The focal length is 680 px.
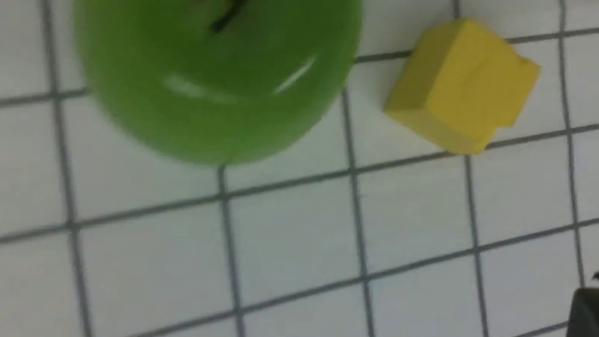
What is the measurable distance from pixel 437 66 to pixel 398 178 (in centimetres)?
5.0

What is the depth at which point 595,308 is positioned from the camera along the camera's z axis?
10.2cm

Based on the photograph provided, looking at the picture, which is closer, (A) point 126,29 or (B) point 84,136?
(A) point 126,29

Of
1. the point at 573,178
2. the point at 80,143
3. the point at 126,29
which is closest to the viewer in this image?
the point at 126,29

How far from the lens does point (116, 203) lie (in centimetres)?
23.2

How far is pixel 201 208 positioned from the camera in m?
0.24

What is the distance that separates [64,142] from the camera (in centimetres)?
22.7

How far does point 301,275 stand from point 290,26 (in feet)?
0.35

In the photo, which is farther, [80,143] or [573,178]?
[573,178]

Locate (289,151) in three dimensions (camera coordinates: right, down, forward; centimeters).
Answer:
(-0.3, -0.6, 24.7)

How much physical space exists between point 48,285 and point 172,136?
0.08 meters

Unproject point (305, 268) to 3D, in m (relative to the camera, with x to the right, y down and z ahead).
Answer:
(0.002, 0.037, 0.251)

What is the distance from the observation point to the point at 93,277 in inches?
9.10

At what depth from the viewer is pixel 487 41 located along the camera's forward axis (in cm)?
22.8

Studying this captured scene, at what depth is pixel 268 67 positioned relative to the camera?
0.579 feet

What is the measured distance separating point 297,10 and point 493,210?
0.445ft

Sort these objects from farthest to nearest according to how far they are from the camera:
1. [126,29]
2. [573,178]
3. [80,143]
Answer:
[573,178], [80,143], [126,29]

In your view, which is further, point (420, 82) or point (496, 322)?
point (496, 322)

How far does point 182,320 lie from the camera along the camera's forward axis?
9.43 inches

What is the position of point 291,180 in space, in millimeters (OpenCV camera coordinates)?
(-3, 4, 248)

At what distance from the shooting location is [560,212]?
27.9 centimetres

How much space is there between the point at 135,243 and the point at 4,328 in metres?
0.05

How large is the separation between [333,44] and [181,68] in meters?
0.04
